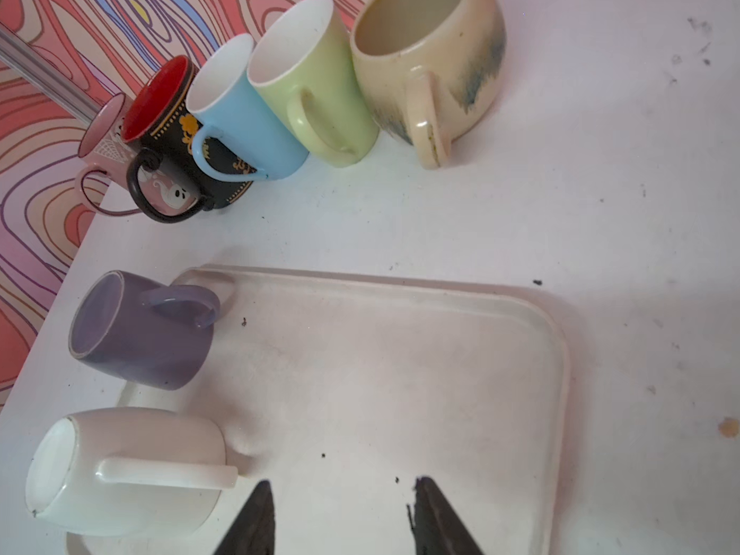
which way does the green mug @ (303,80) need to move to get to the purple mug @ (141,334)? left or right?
Left.

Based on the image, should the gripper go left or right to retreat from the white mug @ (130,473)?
Right.

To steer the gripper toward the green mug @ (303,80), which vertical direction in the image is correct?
Up.

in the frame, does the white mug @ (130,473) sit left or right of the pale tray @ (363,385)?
Left.

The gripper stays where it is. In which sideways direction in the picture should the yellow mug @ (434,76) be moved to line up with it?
Left.

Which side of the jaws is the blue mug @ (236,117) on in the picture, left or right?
Left.

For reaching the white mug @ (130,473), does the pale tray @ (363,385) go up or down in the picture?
Down.

